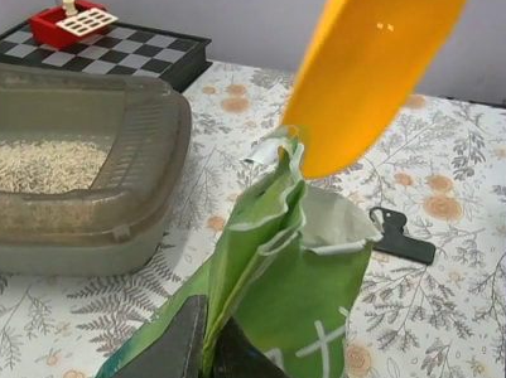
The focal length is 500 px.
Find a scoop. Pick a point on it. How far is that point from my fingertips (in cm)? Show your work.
Where the fingertips would meet: pixel (208, 310), depth ≈ 14.9 cm
Scoop: pixel (395, 3), depth ≈ 22.2 cm
Ahead = object depth - fingertip depth = 22.2 - 14.9 = 7.3 cm
Right of the fingertips ≈ 8.4 cm
Down from the fingertips ≈ -13.0 cm
Distance = √(ahead² + right² + down²) = √(7.3² + 8.4² + (-13.0)²) = 17.1 cm
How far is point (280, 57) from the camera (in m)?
0.77
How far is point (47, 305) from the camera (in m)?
0.45
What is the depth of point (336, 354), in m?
0.21
